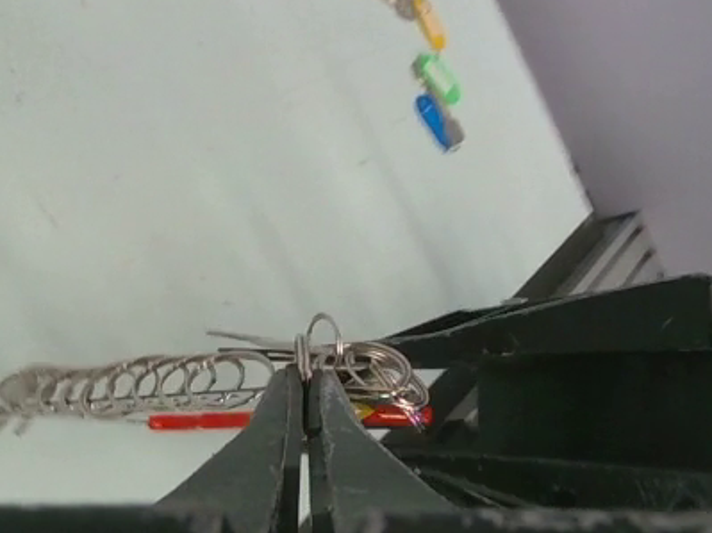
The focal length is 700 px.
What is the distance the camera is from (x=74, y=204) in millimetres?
356

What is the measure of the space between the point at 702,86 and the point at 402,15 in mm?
302

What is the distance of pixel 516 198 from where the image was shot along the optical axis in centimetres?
63.5

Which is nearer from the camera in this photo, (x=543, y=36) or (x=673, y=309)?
(x=673, y=309)

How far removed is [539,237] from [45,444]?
18.51 inches

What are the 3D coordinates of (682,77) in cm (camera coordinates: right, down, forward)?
(30.5, -17.7, 68.0)

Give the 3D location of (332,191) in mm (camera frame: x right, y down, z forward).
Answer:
(-17, -51, 485)

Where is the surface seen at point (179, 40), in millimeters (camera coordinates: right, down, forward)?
(-108, -138, 425)

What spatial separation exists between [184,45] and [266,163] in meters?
0.087

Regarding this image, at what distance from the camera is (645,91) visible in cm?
70.5

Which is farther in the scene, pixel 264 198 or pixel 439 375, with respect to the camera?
pixel 439 375

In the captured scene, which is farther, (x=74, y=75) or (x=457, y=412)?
(x=457, y=412)

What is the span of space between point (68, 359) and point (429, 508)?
0.301 meters

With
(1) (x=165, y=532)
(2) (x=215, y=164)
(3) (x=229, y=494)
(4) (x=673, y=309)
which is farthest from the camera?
(2) (x=215, y=164)

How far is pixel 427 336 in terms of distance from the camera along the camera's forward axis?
23.2cm

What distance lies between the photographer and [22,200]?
33.8 cm

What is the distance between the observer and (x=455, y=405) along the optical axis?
0.536 m

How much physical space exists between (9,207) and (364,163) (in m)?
0.255

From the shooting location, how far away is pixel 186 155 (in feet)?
1.346

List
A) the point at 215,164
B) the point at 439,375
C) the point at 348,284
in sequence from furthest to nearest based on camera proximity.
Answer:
the point at 439,375 → the point at 348,284 → the point at 215,164

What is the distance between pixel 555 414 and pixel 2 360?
246 mm

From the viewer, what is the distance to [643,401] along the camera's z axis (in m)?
0.216

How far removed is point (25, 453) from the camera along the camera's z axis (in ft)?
1.025
